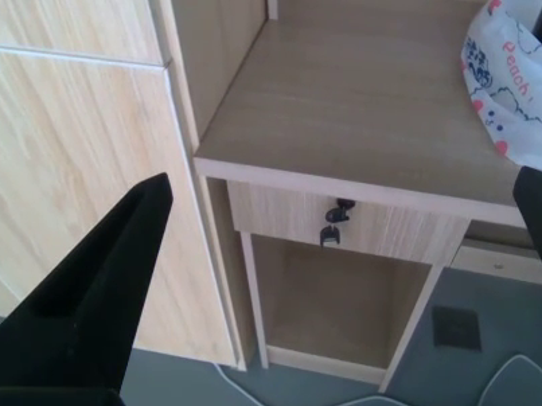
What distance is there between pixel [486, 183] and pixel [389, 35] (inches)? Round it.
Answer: About 11 inches.
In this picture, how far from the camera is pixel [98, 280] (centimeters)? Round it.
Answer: About 9 centimeters.
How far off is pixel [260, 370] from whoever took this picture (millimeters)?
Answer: About 967 millimeters.
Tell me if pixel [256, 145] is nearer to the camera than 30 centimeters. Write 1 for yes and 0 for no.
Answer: 0
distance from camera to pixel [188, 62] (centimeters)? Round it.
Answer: About 43 centimeters.
